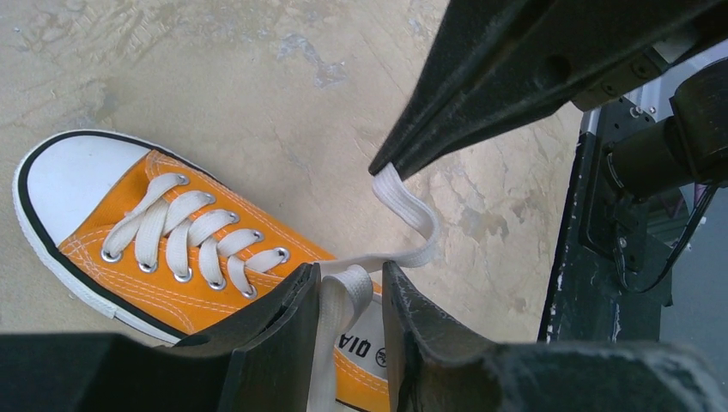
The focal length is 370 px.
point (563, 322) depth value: 11.8 in
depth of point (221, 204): 7.5 in
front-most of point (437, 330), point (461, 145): Point (437, 330)
